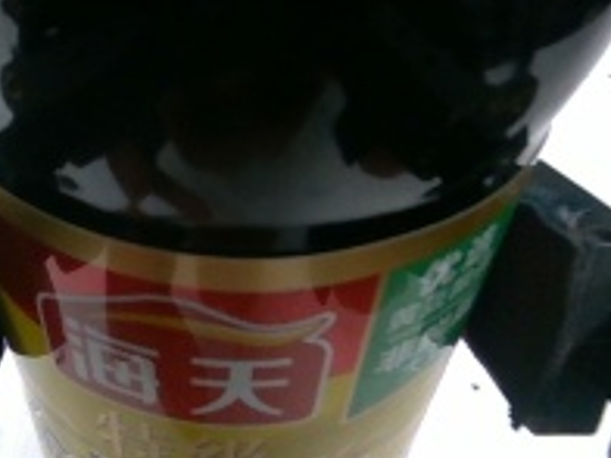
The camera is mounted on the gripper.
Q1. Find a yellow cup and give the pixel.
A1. This photo doesn't show any yellow cup.

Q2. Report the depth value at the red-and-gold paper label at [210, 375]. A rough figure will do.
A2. Somewhere near 7 cm.

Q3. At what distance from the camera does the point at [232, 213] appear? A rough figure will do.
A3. 6 cm, roughly.

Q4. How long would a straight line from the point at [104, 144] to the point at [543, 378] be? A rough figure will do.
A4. That's roughly 7 cm.

